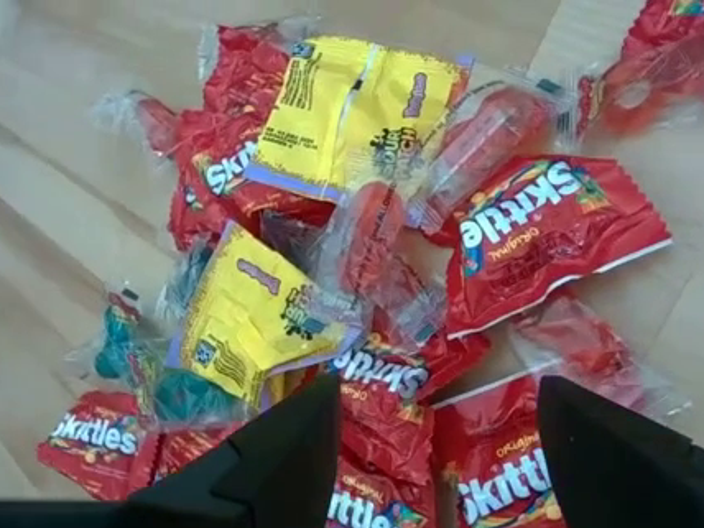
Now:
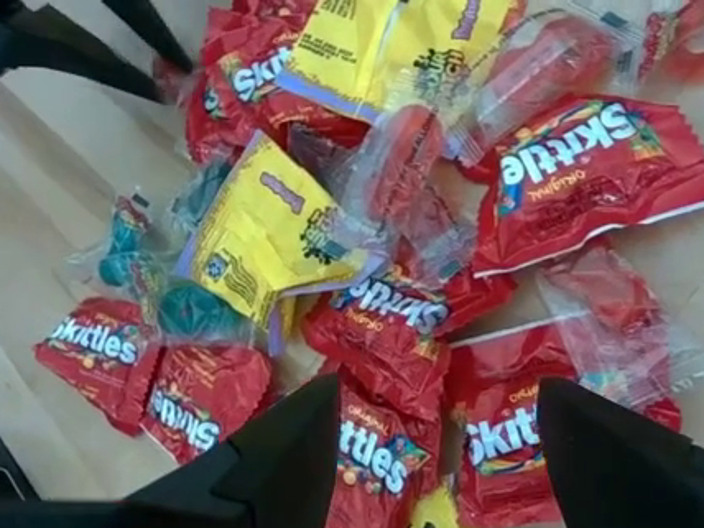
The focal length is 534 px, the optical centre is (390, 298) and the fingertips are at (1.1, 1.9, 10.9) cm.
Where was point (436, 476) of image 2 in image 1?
out of view
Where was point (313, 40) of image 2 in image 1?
[275, 132]
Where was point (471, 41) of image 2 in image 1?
[421, 118]
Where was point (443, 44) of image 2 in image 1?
[396, 123]
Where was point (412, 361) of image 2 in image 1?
[398, 426]
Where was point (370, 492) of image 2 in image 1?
out of view
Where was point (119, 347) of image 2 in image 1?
[119, 439]
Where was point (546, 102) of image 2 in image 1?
[496, 167]
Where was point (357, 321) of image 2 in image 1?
[343, 392]
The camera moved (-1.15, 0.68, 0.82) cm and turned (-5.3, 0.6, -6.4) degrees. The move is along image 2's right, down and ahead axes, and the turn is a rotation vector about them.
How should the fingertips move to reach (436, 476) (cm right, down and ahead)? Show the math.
Match in image 1: out of view, so can't triangulate
Depth by eye ≈ 20.2 cm
Right of the camera = (x − centre x) × depth ÷ focal length = (436 − 390) × 20.2 ÷ 534 = 1.7 cm
Down from the camera = (y − centre y) × depth ÷ focal length = (476 − 298) × 20.2 ÷ 534 = 6.7 cm
Offset = (right, down, depth) − fingertips = (1.7, 6.7, 20.2) − (1.1, 1.9, 10.9) = (0.6, 4.8, 9.3) cm
Between the fingers? no
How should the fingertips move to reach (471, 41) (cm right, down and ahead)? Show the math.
Match in image 1: (421, 118)
Lens distortion: small
Without the rotation = (421, 118) rotated by (5.3, -0.6, 6.4) degrees = (440, 66)
Shift in x = 440 − 471 = -31 px
Pixels from centre = 440 − 390 = 50 px
Depth = (focal length × move right − pixels from centre × move ahead) ÷ shift = (534 × (-1.15) − 50 × 0.82) ÷ (-31) = (-614.1 − 41) ÷ (-31) = -655.1 ÷ (-31) = 21.1 cm
Right of the camera = (x − centre x) × depth ÷ focal length = (471 − 390) × 21.1 ÷ 534 = 3.2 cm
Down from the camera = (y − centre y) × depth ÷ focal length = (41 − 298) × 21.1 ÷ 534 = -10.2 cm
Offset = (right, down, depth) − fingertips = (3.2, -10.2, 21.1) − (1.1, 1.9, 10.9) = (2.1, -12.1, 10.2) cm
Between the fingers? no
